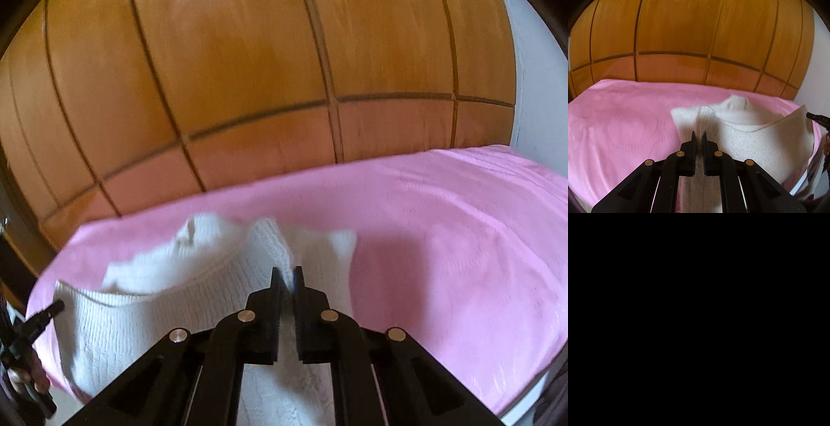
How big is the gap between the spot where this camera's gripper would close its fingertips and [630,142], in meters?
0.17

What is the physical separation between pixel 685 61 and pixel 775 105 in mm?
623

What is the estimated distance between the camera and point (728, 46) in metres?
0.42

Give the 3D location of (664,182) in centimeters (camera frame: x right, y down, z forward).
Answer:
(-2.0, 4.5, 4.7)

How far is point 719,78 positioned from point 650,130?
0.44 meters

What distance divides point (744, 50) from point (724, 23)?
0.18 meters

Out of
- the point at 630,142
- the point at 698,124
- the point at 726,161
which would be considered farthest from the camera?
the point at 630,142

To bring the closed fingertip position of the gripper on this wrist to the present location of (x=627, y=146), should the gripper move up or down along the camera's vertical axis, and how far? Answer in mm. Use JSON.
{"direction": "down", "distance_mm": 53}

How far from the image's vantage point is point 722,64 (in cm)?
48.3

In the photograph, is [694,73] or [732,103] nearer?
[732,103]

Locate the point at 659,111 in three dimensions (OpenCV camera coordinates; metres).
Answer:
(-0.116, 0.011, 0.301)

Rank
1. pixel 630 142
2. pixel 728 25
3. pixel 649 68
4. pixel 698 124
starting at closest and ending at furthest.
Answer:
pixel 698 124 → pixel 630 142 → pixel 728 25 → pixel 649 68

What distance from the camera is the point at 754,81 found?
56.3 centimetres

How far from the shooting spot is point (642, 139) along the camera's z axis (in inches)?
8.16

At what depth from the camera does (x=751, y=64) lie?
1.589 ft

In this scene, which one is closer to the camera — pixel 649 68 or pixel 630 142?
pixel 630 142

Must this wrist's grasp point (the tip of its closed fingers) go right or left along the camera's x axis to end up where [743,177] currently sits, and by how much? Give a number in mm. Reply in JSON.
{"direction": "right", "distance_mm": 35}

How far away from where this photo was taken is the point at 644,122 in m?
0.25

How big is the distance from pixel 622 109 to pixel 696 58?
1.292ft

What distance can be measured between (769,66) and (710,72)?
409 millimetres

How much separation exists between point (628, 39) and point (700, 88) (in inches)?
18.22

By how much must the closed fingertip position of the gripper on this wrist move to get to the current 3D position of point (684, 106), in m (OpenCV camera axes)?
(-0.044, -0.040, 0.215)

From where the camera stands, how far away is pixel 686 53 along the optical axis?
0.43 metres

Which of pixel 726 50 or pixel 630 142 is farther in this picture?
pixel 726 50

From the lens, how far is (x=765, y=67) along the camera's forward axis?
19.61 inches

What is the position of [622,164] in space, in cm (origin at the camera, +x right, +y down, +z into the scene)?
(-15.3, 11.7, 14.0)

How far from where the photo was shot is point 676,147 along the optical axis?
0.692 feet
